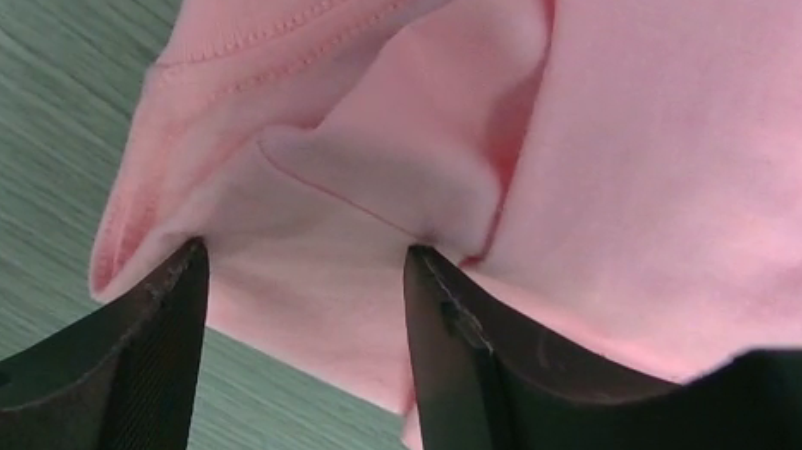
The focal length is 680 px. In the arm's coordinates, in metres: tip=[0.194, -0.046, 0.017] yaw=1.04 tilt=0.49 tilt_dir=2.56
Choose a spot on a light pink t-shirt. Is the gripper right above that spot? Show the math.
Light pink t-shirt: pixel (571, 57)
Going straight down, the gripper lands at: (310, 256)
Error right in the image ≈ 0.052 m
Error up in the image ≈ 0.046 m
Image right, in the arm's axes = (cos(yaw), sin(yaw)) = (cos(1.04), sin(1.04)) = (0.506, 0.862)
Image up, in the arm's axes = (-sin(yaw), cos(yaw)) = (-0.862, 0.506)
Move = error right × image right + error up × image up = 0.052 × (0.506, 0.862) + 0.046 × (-0.862, 0.506) = (-0.013, 0.068) m
Target = tip + move = (0.194, -0.046) + (-0.013, 0.068) = (0.181, 0.022) m
Distance to move = √((-0.013)² + 0.068²) = 0.069 m
Lined up (within 0.02 m)? 0.069 ≥ 0.02, so no
